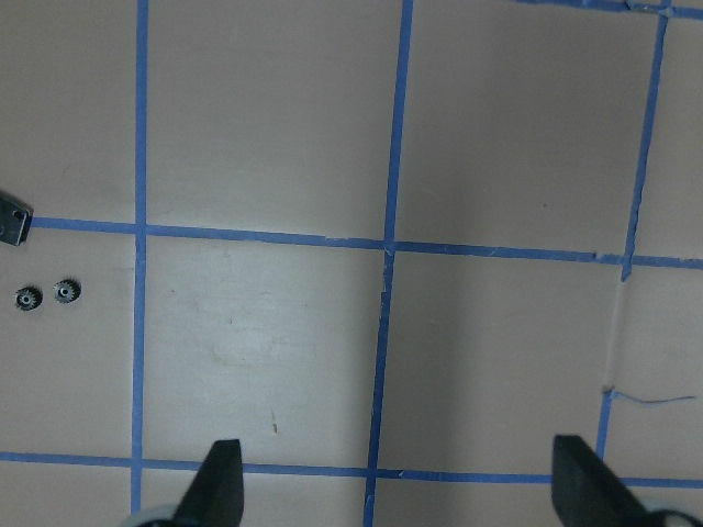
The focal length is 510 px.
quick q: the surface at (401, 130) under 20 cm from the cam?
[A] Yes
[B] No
B
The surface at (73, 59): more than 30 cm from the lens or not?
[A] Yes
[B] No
A
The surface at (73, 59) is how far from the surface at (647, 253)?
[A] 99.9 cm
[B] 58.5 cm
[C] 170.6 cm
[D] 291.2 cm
B
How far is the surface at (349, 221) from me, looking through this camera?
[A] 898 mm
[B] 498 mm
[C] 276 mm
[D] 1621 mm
B
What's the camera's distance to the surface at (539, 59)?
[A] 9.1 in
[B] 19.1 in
B
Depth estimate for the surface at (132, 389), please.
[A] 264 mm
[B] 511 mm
B
